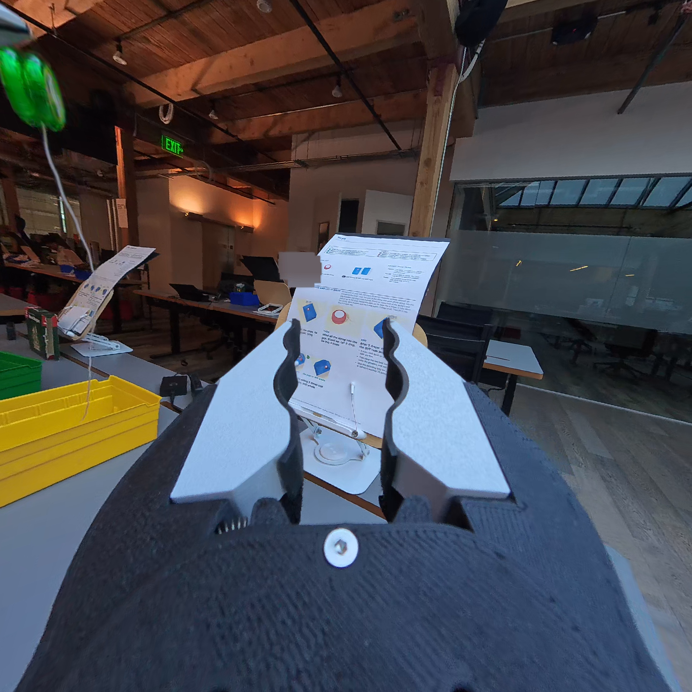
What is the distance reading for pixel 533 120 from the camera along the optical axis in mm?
3190

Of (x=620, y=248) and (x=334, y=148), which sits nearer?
(x=620, y=248)

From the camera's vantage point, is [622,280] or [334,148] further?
[334,148]

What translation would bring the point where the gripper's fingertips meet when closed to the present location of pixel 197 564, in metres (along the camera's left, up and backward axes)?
(0.023, -0.049, 0.105)

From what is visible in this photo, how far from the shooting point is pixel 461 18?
2016mm

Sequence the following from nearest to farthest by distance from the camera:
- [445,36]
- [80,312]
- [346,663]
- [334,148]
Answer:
[346,663], [80,312], [445,36], [334,148]

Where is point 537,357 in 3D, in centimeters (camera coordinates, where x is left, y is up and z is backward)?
(-248.5, -14.7, -375.9)

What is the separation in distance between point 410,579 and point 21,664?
50.5cm

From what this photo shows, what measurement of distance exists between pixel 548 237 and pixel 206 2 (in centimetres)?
418.1

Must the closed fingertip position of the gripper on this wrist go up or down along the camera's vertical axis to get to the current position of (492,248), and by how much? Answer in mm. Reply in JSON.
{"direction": "up", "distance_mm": 1212}

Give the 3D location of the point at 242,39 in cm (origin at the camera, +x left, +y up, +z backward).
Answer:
(111.3, 329.1, -311.7)

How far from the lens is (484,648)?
4.0cm

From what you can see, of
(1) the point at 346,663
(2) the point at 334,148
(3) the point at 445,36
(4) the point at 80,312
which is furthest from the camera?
(2) the point at 334,148

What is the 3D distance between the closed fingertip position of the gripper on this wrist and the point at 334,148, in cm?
578.2

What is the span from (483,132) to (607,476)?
3.706 metres

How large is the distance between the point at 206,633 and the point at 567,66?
471.3cm

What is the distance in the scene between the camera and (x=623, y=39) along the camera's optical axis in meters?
2.605

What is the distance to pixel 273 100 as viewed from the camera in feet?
13.800

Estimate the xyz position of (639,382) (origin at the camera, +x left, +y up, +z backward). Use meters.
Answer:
(-3.669, -0.453, -3.628)

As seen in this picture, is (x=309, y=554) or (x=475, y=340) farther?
(x=475, y=340)

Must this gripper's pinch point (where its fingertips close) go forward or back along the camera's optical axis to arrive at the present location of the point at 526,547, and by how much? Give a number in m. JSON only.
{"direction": "back", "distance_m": 0.099}

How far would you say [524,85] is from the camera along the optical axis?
3.159m

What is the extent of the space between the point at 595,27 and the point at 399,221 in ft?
8.220

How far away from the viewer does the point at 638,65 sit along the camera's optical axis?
9.030 feet

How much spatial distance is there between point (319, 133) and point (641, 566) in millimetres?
6194

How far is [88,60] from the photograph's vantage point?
12.271ft

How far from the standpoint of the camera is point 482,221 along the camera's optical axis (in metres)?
3.704
